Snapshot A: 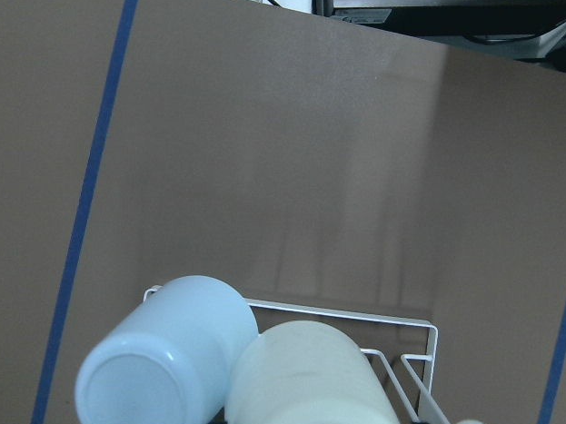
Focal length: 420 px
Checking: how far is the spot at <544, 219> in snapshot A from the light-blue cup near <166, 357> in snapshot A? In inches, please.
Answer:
12.2
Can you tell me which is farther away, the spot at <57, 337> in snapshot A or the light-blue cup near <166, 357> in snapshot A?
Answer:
spot at <57, 337> in snapshot A
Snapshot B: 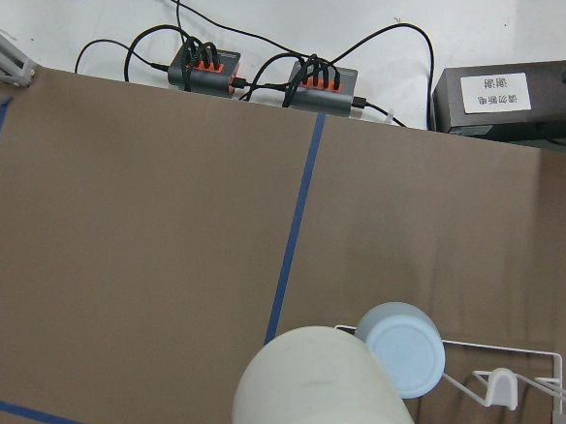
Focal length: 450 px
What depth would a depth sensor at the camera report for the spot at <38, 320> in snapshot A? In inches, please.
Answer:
13.2
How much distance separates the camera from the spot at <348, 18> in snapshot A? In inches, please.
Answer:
14.5
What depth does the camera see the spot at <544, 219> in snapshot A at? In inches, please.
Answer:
13.3
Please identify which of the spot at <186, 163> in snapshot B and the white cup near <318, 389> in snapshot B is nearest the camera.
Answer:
white cup near <318, 389> in snapshot B
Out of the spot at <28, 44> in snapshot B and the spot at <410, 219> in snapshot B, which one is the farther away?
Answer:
spot at <28, 44> in snapshot B
